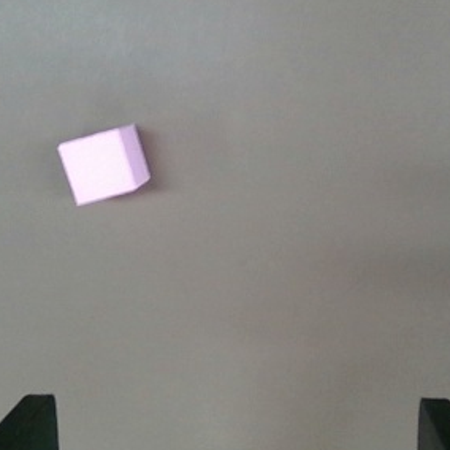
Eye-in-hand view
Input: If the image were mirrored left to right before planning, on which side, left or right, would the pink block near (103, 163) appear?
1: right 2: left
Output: 1
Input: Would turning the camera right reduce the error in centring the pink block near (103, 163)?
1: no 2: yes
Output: 1
